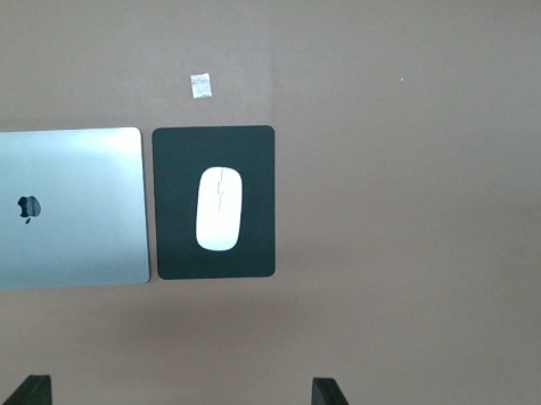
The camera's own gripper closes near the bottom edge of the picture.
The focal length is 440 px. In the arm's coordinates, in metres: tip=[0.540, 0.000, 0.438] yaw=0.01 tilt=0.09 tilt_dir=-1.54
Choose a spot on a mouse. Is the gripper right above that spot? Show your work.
Mouse: at (219, 208)
Spot straight below the gripper: (202, 210)
Offset right in the picture ≈ 0.023 m
Offset up in the picture ≈ 0.001 m
Picture right, in the arm's axes = (cos(yaw), sin(yaw)) = (cos(0.01), sin(0.01)) = (1.000, 0.010)
Picture up, in the arm's axes = (-sin(yaw), cos(yaw)) = (-0.010, 1.000)
Move = offset right × picture right + offset up × picture up = 0.023 × (1.000, 0.010) + 0.001 × (-0.010, 1.000) = (0.023, 0.001) m
Goal = tip + move = (0.540, 0.000) + (0.023, 0.001) = (0.563, 0.001) m
Length of the move = √(0.023² + 0.001²) = 0.023 m
Lined up (within 0.02 m)? 0.023 ≥ 0.02, so no
